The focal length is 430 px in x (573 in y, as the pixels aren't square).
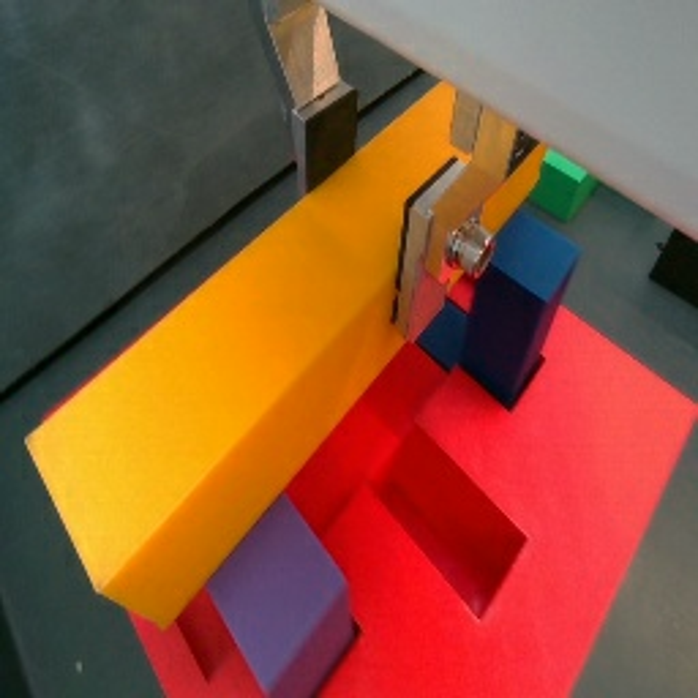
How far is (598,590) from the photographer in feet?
0.545

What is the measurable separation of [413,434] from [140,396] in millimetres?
138

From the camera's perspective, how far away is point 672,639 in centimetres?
20.3

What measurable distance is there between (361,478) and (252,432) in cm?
11.1

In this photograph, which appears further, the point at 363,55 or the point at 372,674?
the point at 363,55

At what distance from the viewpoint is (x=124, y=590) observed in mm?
89

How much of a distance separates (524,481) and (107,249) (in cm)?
30.5

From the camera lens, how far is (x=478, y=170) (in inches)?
4.20

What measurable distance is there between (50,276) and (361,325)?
11.08 inches

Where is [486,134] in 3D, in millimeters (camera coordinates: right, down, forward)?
(33, -37, 97)

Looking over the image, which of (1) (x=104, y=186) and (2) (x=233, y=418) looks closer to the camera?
(2) (x=233, y=418)

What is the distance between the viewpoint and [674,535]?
0.226 m

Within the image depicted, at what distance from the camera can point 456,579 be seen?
21.7cm

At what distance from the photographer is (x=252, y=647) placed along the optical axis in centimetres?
11.3

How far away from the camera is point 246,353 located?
0.109m

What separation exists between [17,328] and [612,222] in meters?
0.449

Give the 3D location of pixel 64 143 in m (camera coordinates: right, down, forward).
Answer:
(-0.199, -0.113, 0.304)

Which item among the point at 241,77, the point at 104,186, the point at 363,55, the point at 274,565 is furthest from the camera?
the point at 363,55

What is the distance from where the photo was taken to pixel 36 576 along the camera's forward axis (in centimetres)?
23.3

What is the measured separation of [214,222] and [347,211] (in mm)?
253

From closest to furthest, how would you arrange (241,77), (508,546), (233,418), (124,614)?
(233,418), (508,546), (124,614), (241,77)

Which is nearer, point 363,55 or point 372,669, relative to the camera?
point 372,669

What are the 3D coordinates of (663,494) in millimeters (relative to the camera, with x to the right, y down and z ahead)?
(181, 60, 236)
